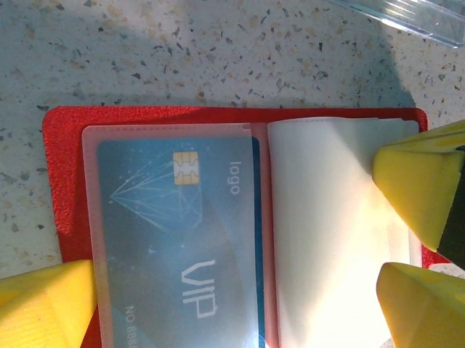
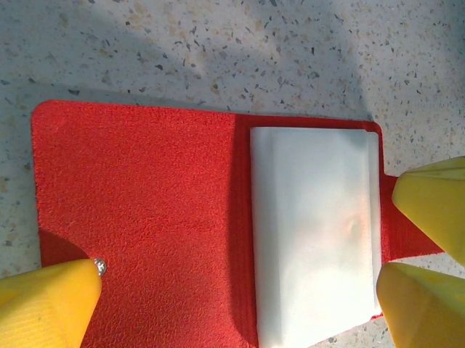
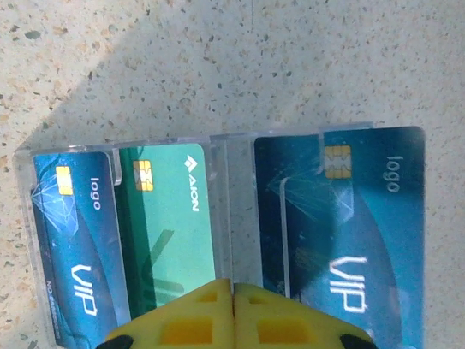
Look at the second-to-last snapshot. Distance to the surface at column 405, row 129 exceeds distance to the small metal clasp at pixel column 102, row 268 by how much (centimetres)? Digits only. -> 7.2
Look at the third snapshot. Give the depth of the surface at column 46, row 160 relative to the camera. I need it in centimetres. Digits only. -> 12.7
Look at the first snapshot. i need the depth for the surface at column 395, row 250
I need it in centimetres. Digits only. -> 12.8
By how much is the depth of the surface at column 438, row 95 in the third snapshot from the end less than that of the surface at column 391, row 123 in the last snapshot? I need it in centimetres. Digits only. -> 13.7
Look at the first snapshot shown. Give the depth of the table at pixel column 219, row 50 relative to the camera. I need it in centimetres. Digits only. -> 10.6
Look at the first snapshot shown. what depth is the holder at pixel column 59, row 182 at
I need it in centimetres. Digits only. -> 8.9
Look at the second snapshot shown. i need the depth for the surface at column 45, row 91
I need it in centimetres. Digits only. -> 9.1
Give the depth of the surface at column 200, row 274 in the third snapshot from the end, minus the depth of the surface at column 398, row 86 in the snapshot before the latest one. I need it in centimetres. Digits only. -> -6.3
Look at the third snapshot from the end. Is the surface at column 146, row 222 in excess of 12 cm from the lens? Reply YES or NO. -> NO
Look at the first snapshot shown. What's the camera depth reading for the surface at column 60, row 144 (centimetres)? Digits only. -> 8.9
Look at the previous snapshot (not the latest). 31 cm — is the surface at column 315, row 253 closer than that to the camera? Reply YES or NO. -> YES
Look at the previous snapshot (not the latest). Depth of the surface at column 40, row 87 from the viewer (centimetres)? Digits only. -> 9.0
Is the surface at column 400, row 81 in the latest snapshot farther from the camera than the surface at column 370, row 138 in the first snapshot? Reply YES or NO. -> YES
